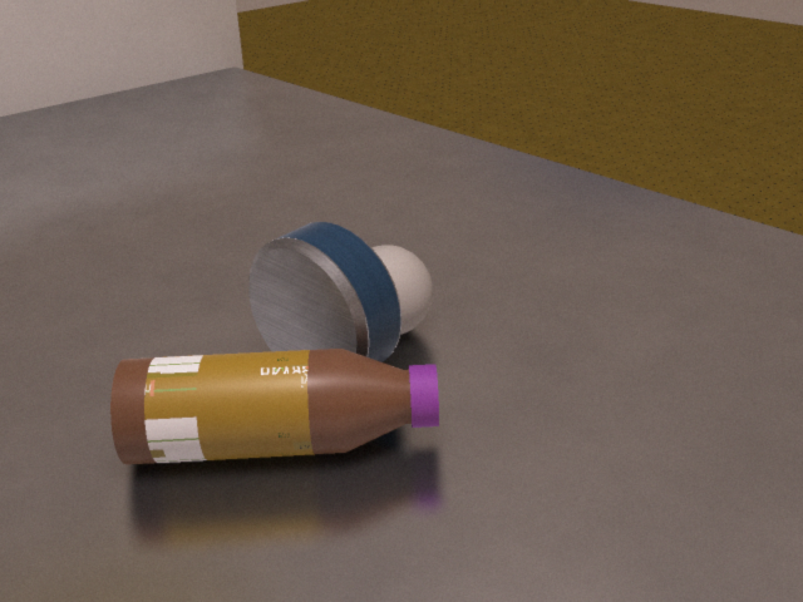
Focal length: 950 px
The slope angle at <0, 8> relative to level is 90°.
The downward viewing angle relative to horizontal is 28°.
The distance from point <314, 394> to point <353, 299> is 6 cm.
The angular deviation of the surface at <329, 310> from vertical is 0°.
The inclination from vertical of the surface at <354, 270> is 47°.
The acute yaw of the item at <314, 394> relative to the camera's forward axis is 89°.
